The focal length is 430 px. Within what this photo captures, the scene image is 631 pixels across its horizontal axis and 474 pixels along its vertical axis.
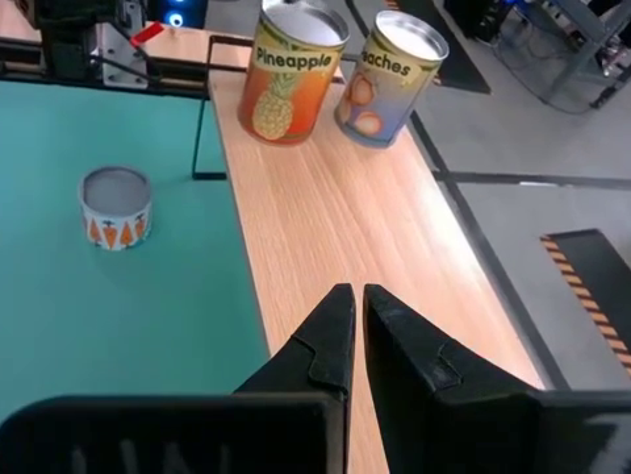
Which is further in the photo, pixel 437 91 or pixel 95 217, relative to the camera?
pixel 437 91

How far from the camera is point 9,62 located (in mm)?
503

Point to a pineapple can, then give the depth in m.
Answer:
[291,71], 0.312 m

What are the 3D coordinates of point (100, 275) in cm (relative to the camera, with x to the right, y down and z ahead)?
(-20.1, 3.6, 40.5)

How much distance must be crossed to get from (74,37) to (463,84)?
100.74 inches

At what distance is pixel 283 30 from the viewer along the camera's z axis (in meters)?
0.293

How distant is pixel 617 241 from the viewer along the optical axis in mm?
2148

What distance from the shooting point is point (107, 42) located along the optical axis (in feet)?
1.809

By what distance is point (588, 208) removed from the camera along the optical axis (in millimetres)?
2249

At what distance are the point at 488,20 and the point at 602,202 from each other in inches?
60.12

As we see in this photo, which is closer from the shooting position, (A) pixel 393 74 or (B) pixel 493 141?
(A) pixel 393 74

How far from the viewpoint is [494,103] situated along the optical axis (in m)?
2.605

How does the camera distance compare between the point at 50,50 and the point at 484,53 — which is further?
the point at 484,53

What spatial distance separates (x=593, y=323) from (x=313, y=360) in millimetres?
2076

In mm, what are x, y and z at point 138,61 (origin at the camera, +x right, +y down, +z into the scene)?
(-229, -228, 555)

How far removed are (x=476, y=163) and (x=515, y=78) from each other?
1193mm

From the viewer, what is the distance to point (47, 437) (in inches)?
1.39

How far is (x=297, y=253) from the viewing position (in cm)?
31.0
